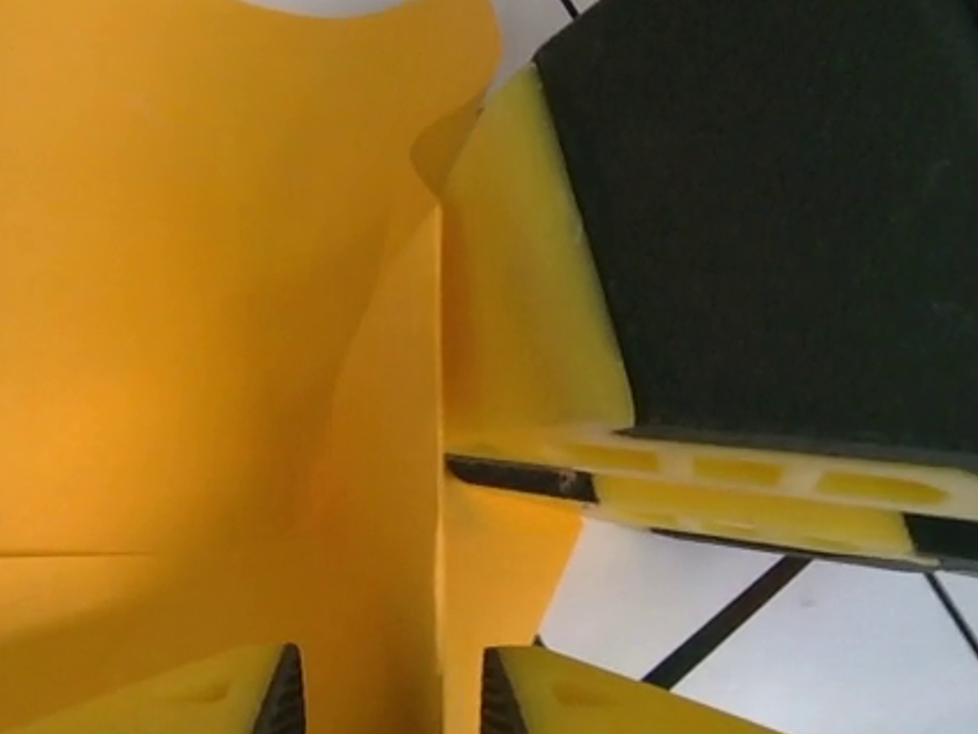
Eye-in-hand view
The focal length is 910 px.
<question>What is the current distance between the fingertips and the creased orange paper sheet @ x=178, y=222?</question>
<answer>My estimate: 7.1 cm.</answer>
